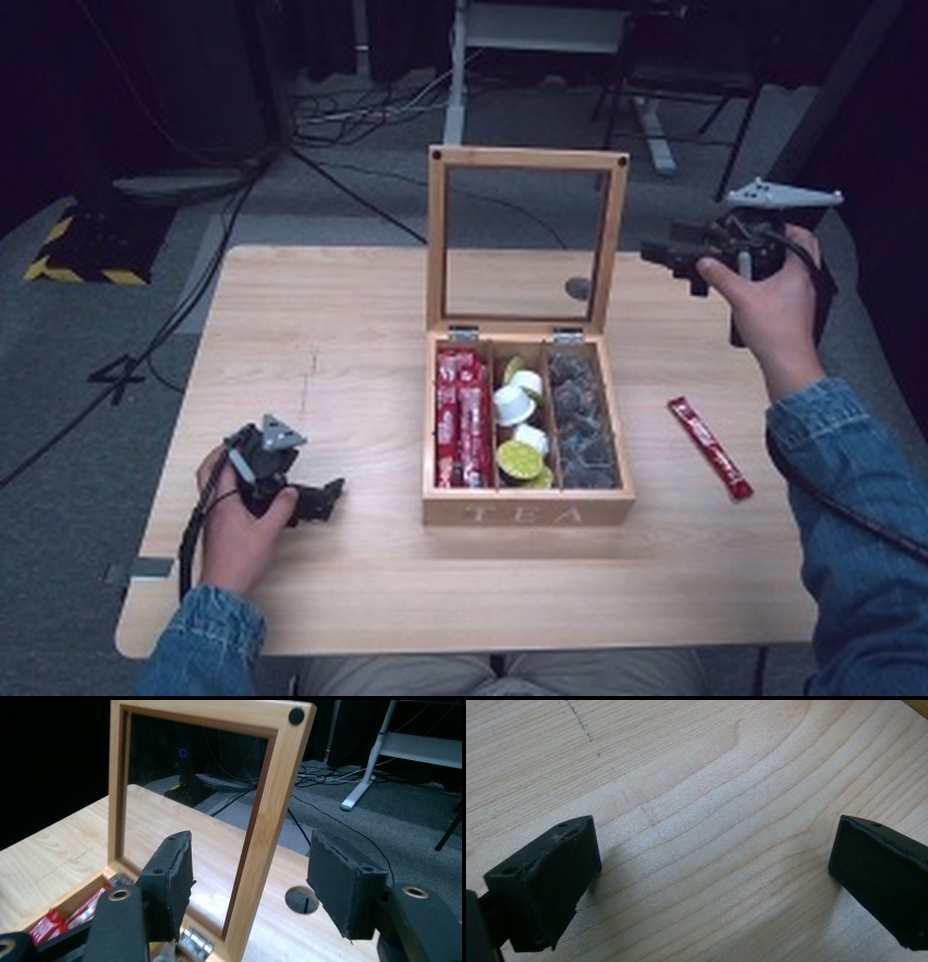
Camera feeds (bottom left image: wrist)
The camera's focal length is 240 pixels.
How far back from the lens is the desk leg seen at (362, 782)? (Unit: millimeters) Its depth is about 1687 mm.
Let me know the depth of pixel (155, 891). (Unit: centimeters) Roughly 7.0 cm from the viewpoint.
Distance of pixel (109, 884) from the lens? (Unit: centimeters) That's 32.7 cm.
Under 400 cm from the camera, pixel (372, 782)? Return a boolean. True
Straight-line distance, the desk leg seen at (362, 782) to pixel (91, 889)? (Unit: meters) Best guess: 1.827 m.
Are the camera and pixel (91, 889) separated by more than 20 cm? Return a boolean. True
